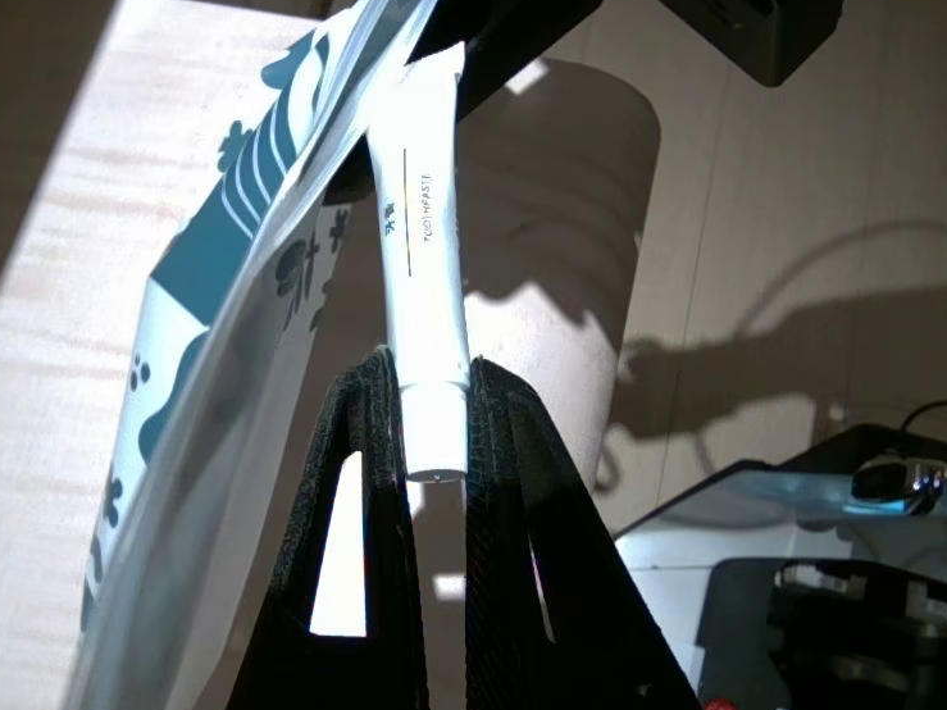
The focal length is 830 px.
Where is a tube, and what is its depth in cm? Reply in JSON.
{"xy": [410, 133], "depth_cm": 12.8}
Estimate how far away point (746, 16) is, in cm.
19.4
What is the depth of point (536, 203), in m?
0.29
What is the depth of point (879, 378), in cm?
102.0
